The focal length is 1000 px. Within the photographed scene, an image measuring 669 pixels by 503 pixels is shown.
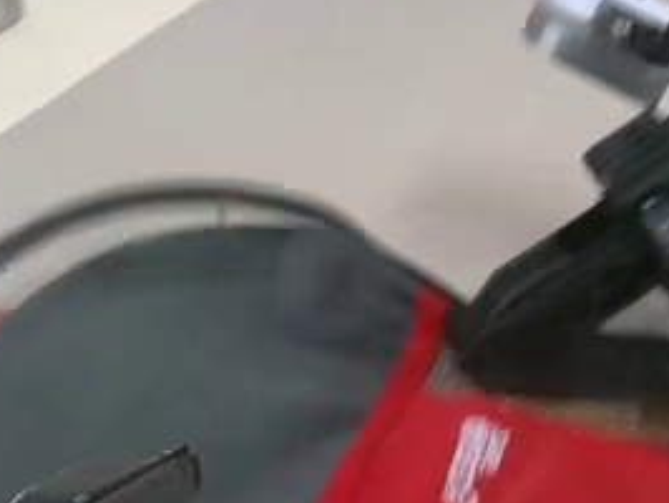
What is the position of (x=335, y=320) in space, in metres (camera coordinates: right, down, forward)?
(0.001, 0.025, 0.360)

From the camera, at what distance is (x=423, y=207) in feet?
1.475

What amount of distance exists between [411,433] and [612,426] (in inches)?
2.54

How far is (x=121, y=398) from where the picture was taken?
0.346 metres

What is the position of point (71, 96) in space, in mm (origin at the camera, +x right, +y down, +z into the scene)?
(-148, -86, 603)

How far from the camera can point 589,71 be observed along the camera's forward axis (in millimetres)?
296

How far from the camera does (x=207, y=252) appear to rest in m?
0.412

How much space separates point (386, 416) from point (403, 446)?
0.016 metres

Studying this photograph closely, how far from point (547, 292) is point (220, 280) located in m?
0.136

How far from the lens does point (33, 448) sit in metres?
0.328

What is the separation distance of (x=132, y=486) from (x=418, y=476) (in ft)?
0.682

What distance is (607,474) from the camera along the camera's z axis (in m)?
0.275

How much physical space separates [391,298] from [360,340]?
2.4cm

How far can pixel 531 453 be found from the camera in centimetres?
28.4

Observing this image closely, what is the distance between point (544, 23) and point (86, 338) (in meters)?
0.197

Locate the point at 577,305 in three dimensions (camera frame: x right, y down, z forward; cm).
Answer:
(7.9, 1.7, 31.9)

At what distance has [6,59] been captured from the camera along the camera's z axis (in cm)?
65.9

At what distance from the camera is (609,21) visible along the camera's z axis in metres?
0.285
